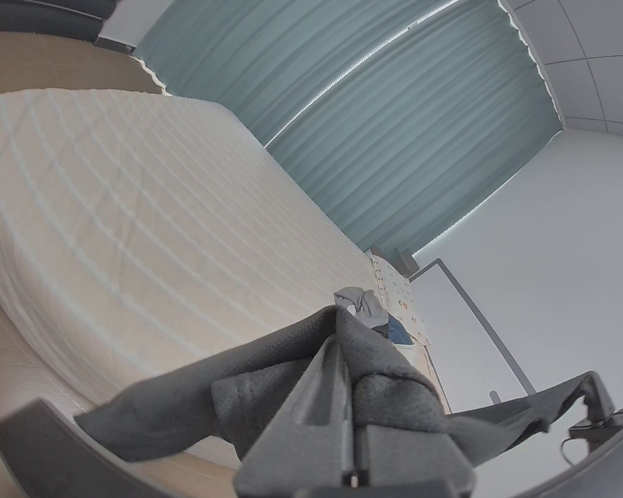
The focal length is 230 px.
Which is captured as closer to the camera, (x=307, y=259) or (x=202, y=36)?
(x=307, y=259)

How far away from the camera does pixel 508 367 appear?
0.820 m

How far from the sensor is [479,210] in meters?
1.735

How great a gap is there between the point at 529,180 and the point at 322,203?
196.0 cm

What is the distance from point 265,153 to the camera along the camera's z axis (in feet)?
4.714

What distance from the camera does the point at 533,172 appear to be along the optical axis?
138.6cm

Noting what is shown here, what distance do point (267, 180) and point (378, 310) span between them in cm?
84.9

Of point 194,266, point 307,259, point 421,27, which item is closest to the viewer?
point 194,266

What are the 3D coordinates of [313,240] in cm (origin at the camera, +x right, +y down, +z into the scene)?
(1.1, -4.4, 117.8)

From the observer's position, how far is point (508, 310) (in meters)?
1.017

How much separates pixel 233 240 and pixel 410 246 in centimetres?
186.6

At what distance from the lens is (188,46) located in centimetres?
136.6

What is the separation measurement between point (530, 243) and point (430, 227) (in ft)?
3.128

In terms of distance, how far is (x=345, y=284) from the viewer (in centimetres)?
112.6

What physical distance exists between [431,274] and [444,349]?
69.0cm

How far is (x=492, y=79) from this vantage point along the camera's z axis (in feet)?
3.963

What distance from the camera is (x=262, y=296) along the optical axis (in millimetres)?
634

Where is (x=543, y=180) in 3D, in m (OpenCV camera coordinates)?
(1.975, -0.541, 1.246)

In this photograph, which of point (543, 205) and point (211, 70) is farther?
point (211, 70)

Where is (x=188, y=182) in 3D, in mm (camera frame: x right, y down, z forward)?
(-387, -195, 654)

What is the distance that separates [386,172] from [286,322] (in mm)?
1573

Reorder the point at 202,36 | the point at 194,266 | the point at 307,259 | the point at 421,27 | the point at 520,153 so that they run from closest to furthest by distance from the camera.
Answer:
1. the point at 194,266
2. the point at 307,259
3. the point at 421,27
4. the point at 202,36
5. the point at 520,153
